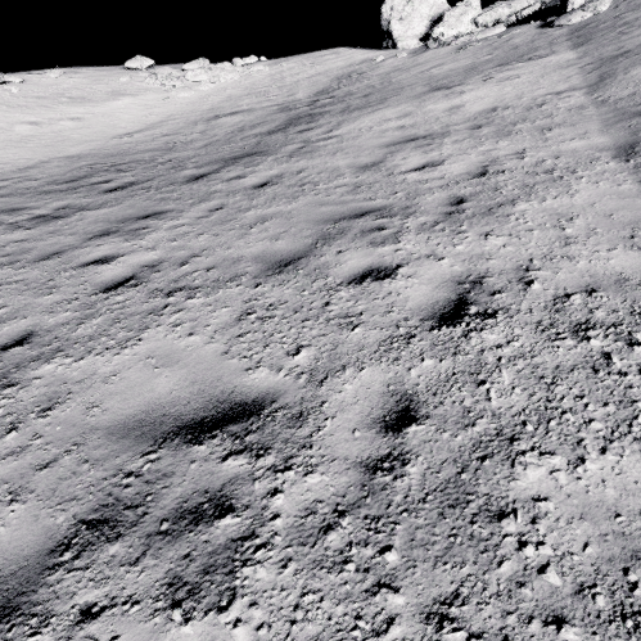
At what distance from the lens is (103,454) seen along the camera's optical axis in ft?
9.45

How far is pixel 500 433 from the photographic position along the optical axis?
8.82 ft

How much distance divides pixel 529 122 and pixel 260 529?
942 cm

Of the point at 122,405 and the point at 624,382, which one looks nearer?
the point at 624,382

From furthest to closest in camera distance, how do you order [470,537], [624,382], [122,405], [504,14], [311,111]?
1. [504,14]
2. [311,111]
3. [122,405]
4. [624,382]
5. [470,537]

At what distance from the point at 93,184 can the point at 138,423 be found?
9610 millimetres

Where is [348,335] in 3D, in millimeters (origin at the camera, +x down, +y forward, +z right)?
(141, 3698, 247)

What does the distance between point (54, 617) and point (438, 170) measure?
759cm

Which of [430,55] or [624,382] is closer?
[624,382]

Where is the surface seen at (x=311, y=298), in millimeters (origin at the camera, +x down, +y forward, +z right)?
(-224, 4280, -101)

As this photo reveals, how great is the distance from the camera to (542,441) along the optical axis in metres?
2.61

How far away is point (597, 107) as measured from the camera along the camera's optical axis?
28.5 feet

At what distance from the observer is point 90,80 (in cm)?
2160

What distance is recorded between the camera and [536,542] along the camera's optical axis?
2130 mm

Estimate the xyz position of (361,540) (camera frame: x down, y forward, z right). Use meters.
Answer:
(1.18, 2.21, 0.22)

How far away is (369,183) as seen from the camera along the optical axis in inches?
292

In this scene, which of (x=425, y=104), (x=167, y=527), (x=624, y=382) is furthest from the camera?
(x=425, y=104)

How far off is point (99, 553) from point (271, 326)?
224 centimetres

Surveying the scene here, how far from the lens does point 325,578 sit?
6.76 feet

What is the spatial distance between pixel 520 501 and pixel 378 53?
2300cm

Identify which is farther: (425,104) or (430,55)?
(430,55)

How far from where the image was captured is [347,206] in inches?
257

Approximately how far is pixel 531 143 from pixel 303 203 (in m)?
4.33
